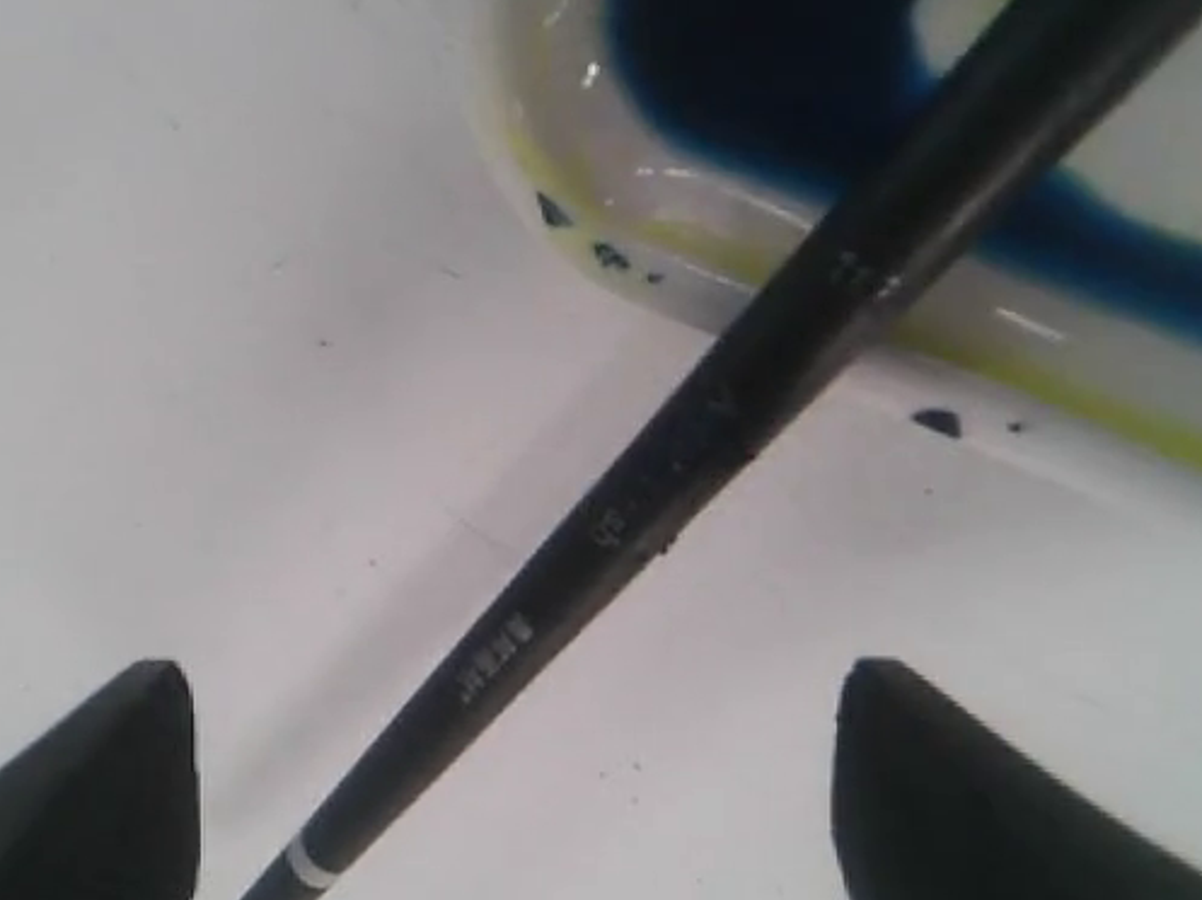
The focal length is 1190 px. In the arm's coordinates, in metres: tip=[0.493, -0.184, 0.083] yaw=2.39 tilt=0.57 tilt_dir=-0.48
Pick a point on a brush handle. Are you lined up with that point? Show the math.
Brush handle: at (1087, 32)
Going straight down, the gripper lands at: (640, 598)
Error right in the picture ≈ 0.033 m
Error up in the picture ≈ 0.065 m
Picture right, in the arm's axes = (cos(yaw), sin(yaw)) = (cos(2.39), sin(2.39)) = (-0.731, 0.683)
Picture up, in the arm's axes = (-sin(yaw), cos(yaw)) = (-0.683, -0.731)
Move = error right × picture right + error up × picture up = 0.033 × (-0.731, 0.683) + 0.065 × (-0.683, -0.731) = (-0.069, -0.025) m
Goal = tip + move = (0.493, -0.184) + (-0.069, -0.025) = (0.424, -0.209) m
Length of the move = √((-0.069)² + (-0.025)²) = 0.073 m
Lined up (within 0.02 m)? 0.073 ≥ 0.02, so no
